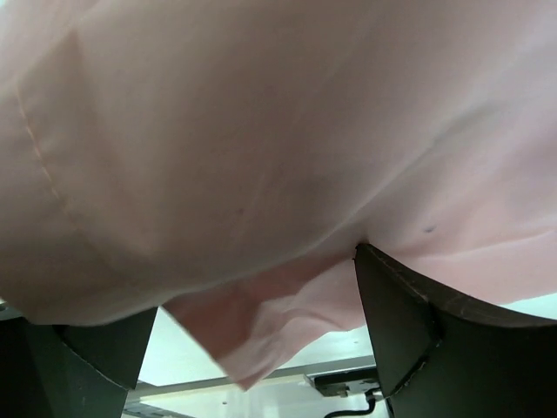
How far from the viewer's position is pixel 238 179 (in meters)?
0.116

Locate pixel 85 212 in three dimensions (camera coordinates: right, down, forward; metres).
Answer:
(-0.059, 0.000, 0.106)

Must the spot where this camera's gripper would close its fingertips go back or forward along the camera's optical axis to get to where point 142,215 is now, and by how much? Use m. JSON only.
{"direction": "back", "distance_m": 0.037}

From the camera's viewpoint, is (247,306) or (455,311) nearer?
(455,311)

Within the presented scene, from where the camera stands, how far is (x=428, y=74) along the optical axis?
0.100m

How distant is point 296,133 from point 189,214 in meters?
0.046

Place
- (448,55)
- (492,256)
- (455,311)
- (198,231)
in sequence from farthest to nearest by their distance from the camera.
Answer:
(492,256), (198,231), (448,55), (455,311)

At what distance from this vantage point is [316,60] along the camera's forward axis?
95 mm

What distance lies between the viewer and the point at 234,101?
0.328 ft

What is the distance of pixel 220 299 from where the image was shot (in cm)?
15.6

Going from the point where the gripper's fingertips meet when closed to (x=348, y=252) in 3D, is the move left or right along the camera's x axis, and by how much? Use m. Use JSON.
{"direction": "right", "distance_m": 0.038}

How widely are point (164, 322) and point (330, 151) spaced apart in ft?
0.536

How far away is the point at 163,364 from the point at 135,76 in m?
0.266

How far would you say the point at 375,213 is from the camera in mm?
134

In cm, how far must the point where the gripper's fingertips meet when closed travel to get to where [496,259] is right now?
10.4

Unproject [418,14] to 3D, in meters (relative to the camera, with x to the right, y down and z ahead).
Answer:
(0.038, -0.052, 0.089)

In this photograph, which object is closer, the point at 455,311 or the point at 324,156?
the point at 455,311

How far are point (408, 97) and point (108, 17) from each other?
0.086 metres

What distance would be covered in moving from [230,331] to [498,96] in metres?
0.141

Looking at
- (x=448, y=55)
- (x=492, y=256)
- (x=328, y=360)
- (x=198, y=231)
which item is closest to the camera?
(x=448, y=55)

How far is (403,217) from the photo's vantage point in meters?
0.135

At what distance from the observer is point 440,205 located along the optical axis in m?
0.133

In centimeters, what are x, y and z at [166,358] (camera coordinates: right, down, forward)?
(-8.8, 12.0, 27.8)

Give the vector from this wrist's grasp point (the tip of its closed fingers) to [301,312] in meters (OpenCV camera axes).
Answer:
(0.019, 0.034, 0.022)

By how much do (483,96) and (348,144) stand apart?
44 millimetres

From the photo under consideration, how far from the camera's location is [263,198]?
12.2 centimetres

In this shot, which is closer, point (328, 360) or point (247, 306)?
point (247, 306)
